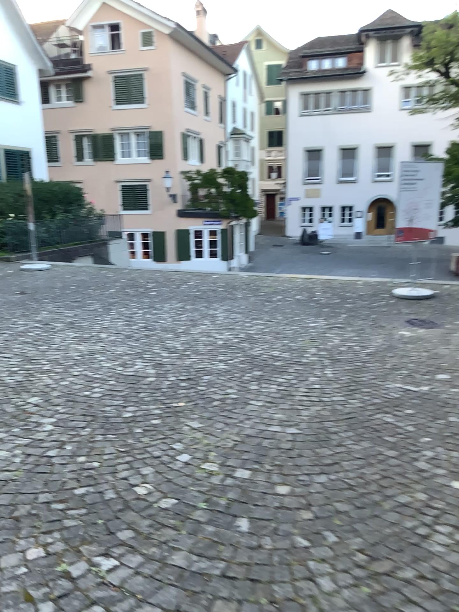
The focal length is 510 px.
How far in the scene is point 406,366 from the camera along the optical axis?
466 centimetres

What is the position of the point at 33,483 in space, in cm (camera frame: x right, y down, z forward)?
(-95, 90, 247)

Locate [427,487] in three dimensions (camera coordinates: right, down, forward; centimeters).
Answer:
(98, 92, 248)

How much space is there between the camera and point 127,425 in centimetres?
319

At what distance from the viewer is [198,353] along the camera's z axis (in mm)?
4941

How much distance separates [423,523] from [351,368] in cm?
243

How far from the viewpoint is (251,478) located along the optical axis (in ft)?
8.37

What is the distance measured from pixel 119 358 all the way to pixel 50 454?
2.00 m

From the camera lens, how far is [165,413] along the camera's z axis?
3.40m

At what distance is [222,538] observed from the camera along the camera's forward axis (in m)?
2.06

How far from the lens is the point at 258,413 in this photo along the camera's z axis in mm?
3434

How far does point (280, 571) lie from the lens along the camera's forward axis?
186 cm

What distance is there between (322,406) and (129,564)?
201cm

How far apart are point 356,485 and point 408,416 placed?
1133mm

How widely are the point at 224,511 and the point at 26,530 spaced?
32.8 inches

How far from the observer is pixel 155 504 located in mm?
2299

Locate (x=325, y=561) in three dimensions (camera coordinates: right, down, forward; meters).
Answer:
(0.37, 0.99, 1.91)
